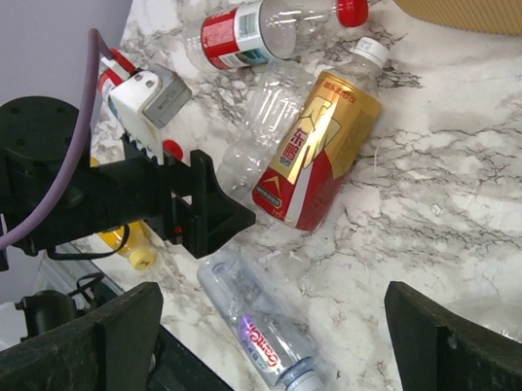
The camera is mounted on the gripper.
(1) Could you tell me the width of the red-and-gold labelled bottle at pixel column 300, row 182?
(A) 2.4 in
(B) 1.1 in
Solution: A
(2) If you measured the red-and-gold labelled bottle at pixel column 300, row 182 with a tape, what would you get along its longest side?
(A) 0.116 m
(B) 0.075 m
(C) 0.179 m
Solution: C
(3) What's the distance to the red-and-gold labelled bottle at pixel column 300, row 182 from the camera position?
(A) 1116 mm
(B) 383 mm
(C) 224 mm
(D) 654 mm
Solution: B
